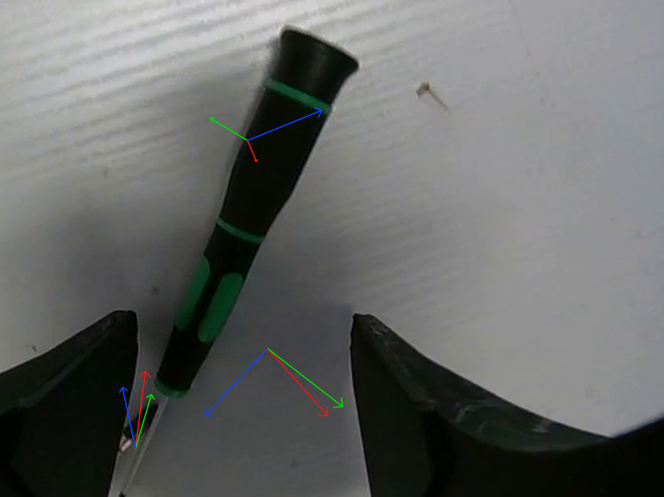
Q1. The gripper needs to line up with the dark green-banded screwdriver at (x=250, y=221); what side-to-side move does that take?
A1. 0.1 in to the right

